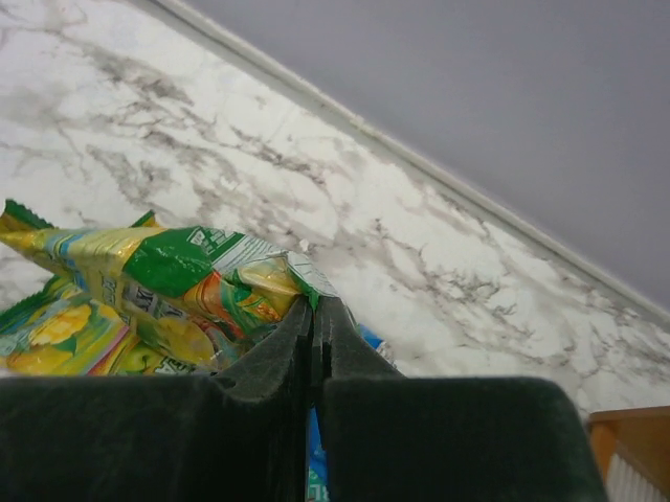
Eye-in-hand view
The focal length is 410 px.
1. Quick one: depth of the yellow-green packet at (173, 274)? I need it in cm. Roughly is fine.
approx. 14 centimeters
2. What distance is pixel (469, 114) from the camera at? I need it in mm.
approx. 417 millimeters
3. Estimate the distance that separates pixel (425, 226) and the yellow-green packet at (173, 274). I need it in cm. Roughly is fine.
approx. 32 centimeters
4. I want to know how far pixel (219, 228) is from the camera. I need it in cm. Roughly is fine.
approx. 34 centimeters
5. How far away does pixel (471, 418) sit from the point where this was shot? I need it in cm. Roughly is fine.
approx. 3 centimeters
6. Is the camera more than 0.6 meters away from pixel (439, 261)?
nope
